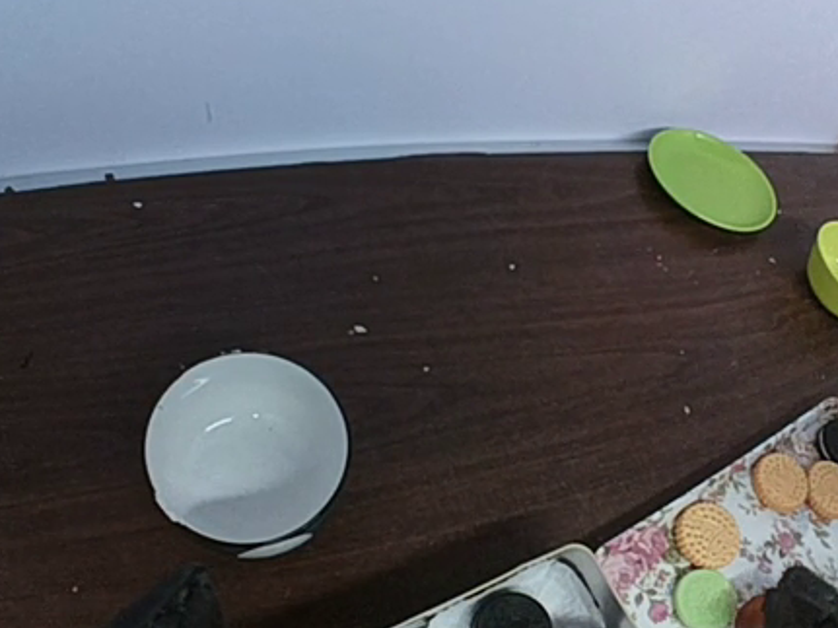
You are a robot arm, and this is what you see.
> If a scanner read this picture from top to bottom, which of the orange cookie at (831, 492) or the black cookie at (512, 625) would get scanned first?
the orange cookie
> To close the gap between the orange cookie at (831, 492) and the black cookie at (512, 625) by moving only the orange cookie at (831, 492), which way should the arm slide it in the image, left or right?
left
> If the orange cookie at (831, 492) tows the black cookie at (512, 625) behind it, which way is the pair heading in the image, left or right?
right
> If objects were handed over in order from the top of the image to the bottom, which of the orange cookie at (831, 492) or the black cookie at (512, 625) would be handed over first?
the orange cookie
